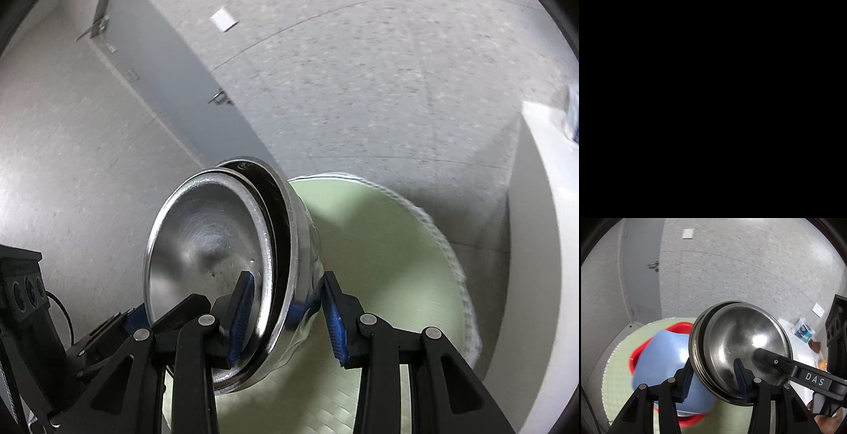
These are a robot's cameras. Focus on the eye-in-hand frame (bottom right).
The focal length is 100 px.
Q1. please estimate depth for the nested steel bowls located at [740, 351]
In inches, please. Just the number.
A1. 5.6

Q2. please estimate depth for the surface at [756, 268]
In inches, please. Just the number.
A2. 17.9

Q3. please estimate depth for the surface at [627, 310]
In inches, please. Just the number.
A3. 37.9

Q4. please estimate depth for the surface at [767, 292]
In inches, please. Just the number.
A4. 21.0

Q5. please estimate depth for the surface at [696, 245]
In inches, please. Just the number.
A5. 16.6

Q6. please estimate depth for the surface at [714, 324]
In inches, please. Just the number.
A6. 5.0

